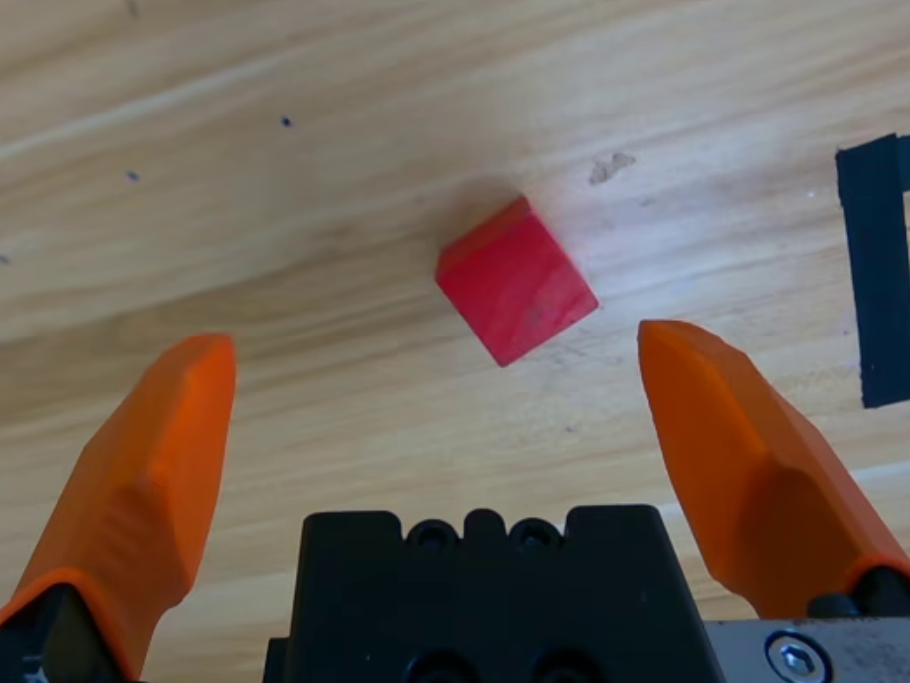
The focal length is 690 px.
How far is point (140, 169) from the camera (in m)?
0.272
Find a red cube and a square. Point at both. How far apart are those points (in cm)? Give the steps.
Red cube: pixel (516, 283), depth ≈ 22.8 cm
Square: pixel (886, 274), depth ≈ 25.2 cm
Gap across the image ≈ 14.2 cm
Depth gap = 25.2 - 22.8 = 2.4 cm
Straight-line distance = sqrt(gap across the image^2 + depth gap^2) = sqrt(14.2^2 + 2.4^2) = 14.4 cm
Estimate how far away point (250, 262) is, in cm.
27.9
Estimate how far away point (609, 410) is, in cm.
28.1
